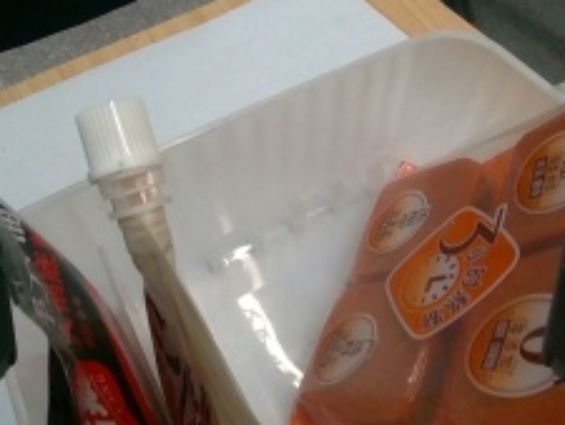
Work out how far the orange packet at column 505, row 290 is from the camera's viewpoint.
18.2 centimeters
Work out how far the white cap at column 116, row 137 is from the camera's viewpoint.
12.4 centimeters
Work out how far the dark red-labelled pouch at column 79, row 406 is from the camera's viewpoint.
12.1 centimeters
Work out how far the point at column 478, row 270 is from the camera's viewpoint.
19.9 centimeters
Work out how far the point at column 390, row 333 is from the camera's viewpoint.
21.2 centimeters
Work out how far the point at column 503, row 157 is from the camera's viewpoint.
22.8 centimeters
